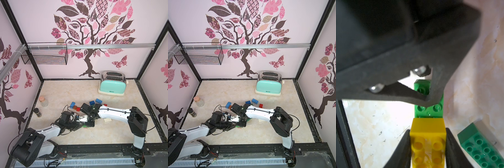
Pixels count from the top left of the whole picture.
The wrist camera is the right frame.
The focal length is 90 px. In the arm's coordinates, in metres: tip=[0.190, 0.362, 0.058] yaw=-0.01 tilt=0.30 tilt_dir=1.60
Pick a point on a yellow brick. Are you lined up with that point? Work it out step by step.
Yellow brick: pixel (427, 125)
Spot straight below the gripper: (429, 135)
Gap right in the image ≈ -0.001 m
Gap up in the image ≈ 0.014 m
Image right, in the arm's axes = (cos(yaw), sin(yaw)) = (cos(-0.01), sin(-0.01)) = (1.000, -0.010)
Image up, in the arm's axes = (-sin(yaw), cos(yaw)) = (0.010, 1.000)
Move = gap right × image right + gap up × image up = -0.001 × (1.000, -0.010) + 0.014 × (0.010, 1.000) = (-0.001, 0.014) m
Goal = tip + move = (0.190, 0.362) + (-0.001, 0.014) = (0.189, 0.376) m
Distance to move = √((-0.001)² + 0.014²) = 0.014 m
Lined up (within 0.02 m)? 0.014 < 0.02, so yes
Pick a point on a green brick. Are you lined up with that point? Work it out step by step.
Green brick: pixel (427, 112)
Spot straight below the gripper: (429, 135)
Gap right in the image ≈ -0.002 m
Gap up in the image ≈ 0.020 m
Image right, in the arm's axes = (cos(yaw), sin(yaw)) = (cos(-0.01), sin(-0.01)) = (1.000, -0.010)
Image up, in the arm's axes = (-sin(yaw), cos(yaw)) = (0.010, 1.000)
Move = gap right × image right + gap up × image up = -0.002 × (1.000, -0.010) + 0.020 × (0.010, 1.000) = (-0.002, 0.020) m
Goal = tip + move = (0.190, 0.362) + (-0.002, 0.020) = (0.188, 0.382) m
Distance to move = √((-0.002)² + 0.020²) = 0.02010 m
Lined up (within 0.02 m)? 0.02010 ≥ 0.02, so no
